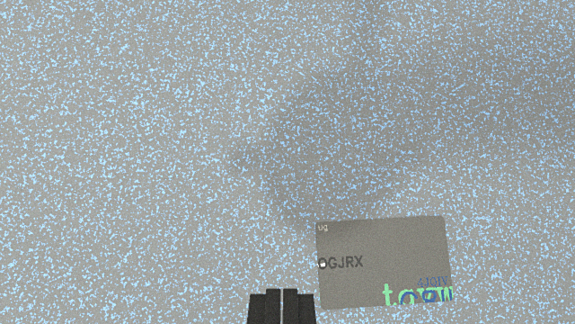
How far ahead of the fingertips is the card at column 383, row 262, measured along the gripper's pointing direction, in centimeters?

About 8.5 cm along the axis.

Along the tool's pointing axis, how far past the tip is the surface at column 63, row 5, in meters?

The surface at column 63, row 5 is 0.159 m ahead.

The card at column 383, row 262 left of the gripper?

no

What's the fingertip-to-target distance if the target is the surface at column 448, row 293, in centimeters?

Roughly 14.4 cm.

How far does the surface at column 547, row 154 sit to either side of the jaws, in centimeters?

Roughly 18.5 cm to the right.

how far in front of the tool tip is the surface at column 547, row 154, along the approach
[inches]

5.1 in from the fingertips.

